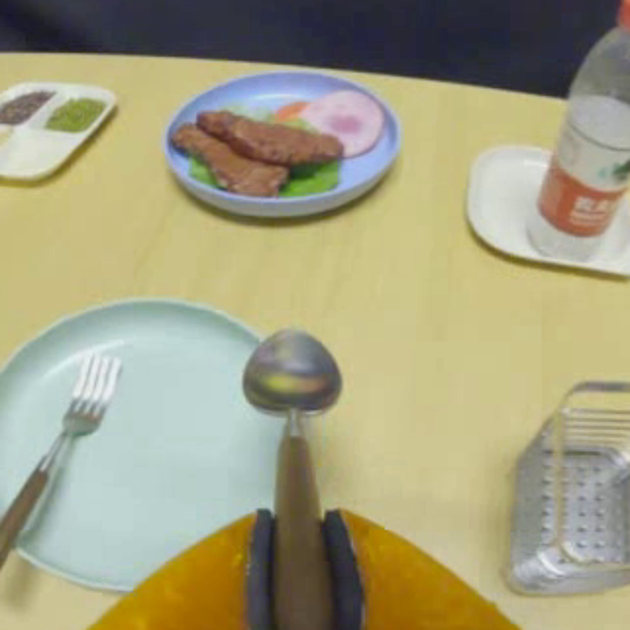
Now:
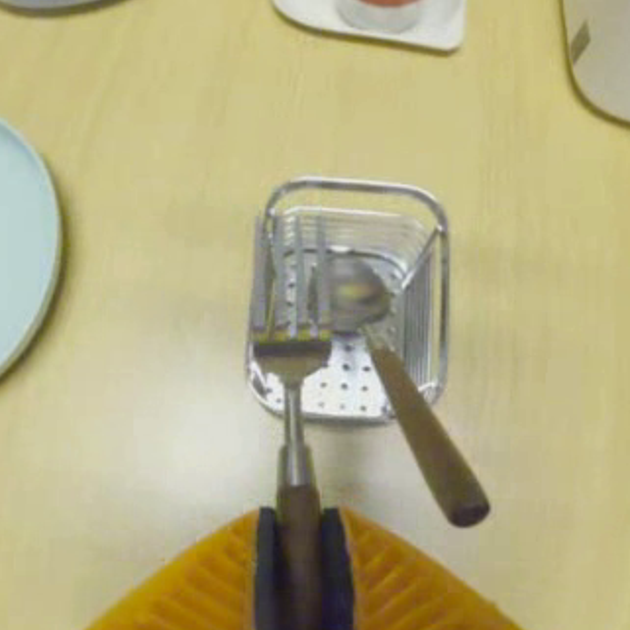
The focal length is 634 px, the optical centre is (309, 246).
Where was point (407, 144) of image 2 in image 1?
[605, 359]
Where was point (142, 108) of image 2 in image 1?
[365, 322]
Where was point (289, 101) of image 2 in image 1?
[501, 321]
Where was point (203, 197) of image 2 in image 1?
[433, 407]
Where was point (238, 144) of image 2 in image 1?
[460, 359]
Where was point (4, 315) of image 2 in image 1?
[236, 509]
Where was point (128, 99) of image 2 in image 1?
[350, 311]
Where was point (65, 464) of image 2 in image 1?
out of view
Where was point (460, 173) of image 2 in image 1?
out of view
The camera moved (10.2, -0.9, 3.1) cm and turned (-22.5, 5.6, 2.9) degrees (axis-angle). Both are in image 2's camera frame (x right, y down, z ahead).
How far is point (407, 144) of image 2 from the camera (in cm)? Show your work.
In image 1: (605, 359)
Lens distortion: too large to triangulate
Depth by eye ≈ 37.8 cm
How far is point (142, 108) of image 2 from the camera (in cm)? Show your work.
In image 1: (365, 322)
Lens distortion: too large to triangulate
Depth by eye ≈ 38.8 cm
